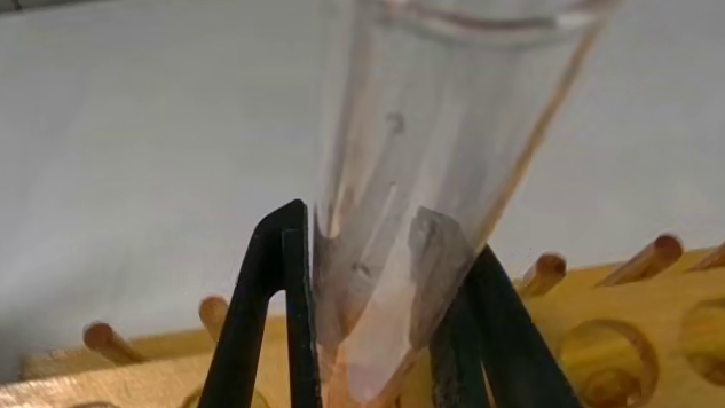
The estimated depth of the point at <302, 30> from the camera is 0.316 m.
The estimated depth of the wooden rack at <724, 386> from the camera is 0.176 m.
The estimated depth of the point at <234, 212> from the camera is 0.280 m.
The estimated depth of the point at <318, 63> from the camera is 0.310 m.
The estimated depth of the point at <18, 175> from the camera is 0.285 m.
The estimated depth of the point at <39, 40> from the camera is 0.312 m.
